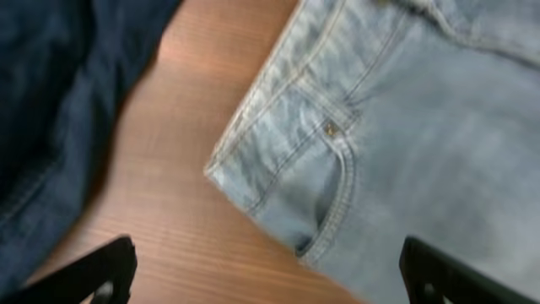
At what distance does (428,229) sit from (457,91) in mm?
103

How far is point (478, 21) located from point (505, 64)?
0.114 feet

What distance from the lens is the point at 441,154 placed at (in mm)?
195

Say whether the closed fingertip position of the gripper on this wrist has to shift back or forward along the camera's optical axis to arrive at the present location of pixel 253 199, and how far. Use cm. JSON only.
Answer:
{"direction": "forward", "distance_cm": 10.3}

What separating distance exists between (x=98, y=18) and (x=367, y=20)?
16.5 cm

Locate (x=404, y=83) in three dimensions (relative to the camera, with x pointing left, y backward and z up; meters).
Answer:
(-0.090, -0.183, 0.047)

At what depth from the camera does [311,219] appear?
205mm

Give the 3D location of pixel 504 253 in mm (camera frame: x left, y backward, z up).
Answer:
(-185, -214, -80)

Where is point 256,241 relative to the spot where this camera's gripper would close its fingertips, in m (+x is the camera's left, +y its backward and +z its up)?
(0.010, -0.114, -0.034)

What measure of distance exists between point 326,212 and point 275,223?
39mm

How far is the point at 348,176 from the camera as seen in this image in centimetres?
19.8

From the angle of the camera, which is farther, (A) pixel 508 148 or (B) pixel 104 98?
(A) pixel 508 148

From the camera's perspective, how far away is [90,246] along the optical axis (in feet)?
0.688

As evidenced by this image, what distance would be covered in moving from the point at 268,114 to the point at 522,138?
0.593 ft

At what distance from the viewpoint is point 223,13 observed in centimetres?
17.2

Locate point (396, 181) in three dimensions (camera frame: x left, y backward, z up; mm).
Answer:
(-92, -199, -21)

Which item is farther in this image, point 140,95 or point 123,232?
point 123,232

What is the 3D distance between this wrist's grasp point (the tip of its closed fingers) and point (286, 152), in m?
0.104

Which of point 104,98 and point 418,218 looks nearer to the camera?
point 104,98

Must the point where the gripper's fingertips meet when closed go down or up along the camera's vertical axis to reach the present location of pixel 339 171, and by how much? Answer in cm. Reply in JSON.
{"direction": "up", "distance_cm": 2.1}

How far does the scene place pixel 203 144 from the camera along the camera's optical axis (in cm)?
19.1

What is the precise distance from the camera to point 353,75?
0.595 ft

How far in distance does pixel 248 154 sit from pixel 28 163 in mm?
140

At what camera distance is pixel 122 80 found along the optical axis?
0.172 m

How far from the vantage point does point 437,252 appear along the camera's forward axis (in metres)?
0.077
